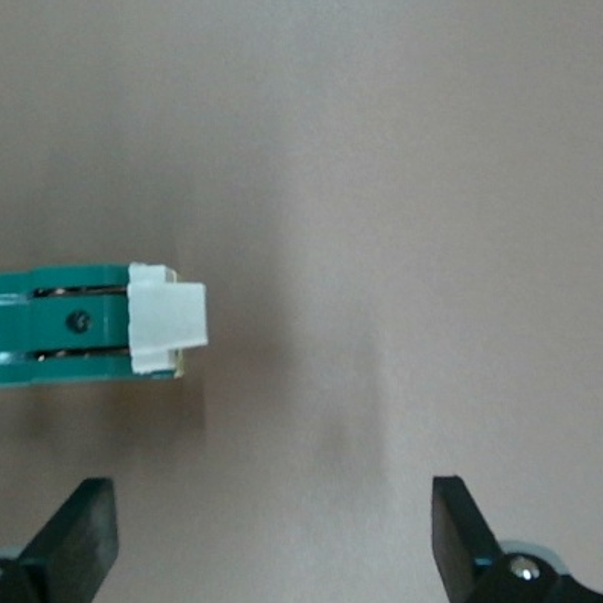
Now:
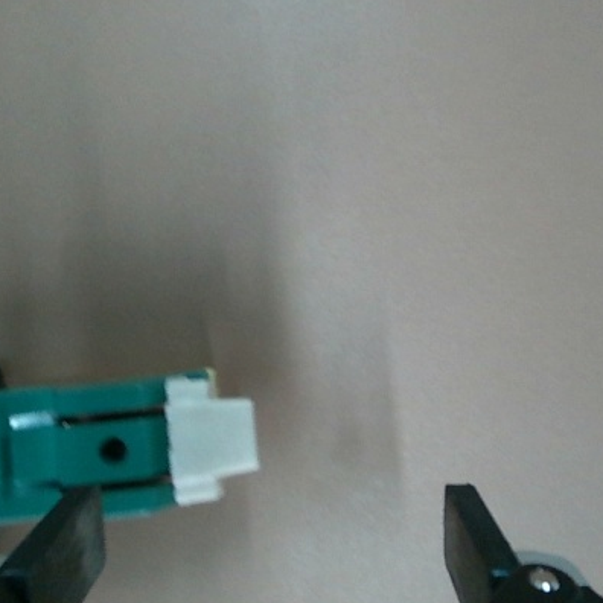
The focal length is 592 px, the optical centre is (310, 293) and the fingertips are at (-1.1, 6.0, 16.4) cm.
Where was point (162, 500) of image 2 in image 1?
[120, 369]
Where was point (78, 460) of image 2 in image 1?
[48, 329]
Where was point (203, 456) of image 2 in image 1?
[159, 330]
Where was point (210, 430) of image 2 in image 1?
[167, 308]
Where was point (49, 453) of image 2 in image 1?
[23, 325]
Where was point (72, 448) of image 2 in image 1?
[43, 319]
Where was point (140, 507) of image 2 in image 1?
[101, 373]
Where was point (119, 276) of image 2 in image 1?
[98, 189]
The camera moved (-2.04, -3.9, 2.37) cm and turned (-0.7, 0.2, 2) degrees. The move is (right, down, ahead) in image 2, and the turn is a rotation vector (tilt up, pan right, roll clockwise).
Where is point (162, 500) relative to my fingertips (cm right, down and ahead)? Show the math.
In image 1: (120, 369)
Lens distortion: small
Corrected for the turn = (120, 369) rotated by (0.7, -0.2, -2) degrees = (121, 368)
Disparity in y = 368 − 500 = -132 px
Pixels from centre = 368 − 293 = 75 px
Depth = (focal length × move down − pixels from centre × move ahead) ÷ disparity = (592 × (-3.9) − 75 × 2.37) ÷ (-132) = (-2308.8 − 177.75) ÷ (-132) = -2486.55 ÷ (-132) = 18.8 cm
Right of the camera = (x − centre x) × depth ÷ focal length = (162 − 310) × 18.8 ÷ 592 = -4.7 cm
Down from the camera = (y − centre y) × depth ÷ focal length = (500 − 293) × 18.8 ÷ 592 = 6.6 cm
From the fingertips = (right, down, depth) − fingertips = (-4.7, 6.6, 18.8) − (-1.1, 6.0, 16.4) = (-3.6, 0.6, 2.4) cm
Is that point where the fingertips would close? no
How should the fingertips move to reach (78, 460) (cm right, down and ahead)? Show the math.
In image 1: (48, 329)
Lens distortion: small
Corrected for the turn = (48, 329) rotated by (0.7, -0.2, -2) degrees = (47, 331)
Disparity in y = 331 − 460 = -129 px
Pixels from centre = 331 − 293 = 38 px
Depth = (focal length × move down − pixels from centre × move ahead) ÷ disparity = (592 × (-3.9) − 38 × 2.37) ÷ (-129) = (-2308.8 − 90.06) ÷ (-129) = -2398.86 ÷ (-129) = 18.6 cm
Right of the camera = (x − centre x) × depth ÷ focal length = (78 − 310) × 18.6 ÷ 592 = -7.3 cm
Down from the camera = (y − centre y) × depth ÷ focal length = (460 − 293) × 18.6 ÷ 592 = 5.2 cm
From the fingertips = (right, down, depth) − fingertips = (-7.3, 5.2, 18.6) − (-1.1, 6.0, 16.4) = (-6.2, -0.8, 2.2) cm
Is that point where the fingertips would close? no
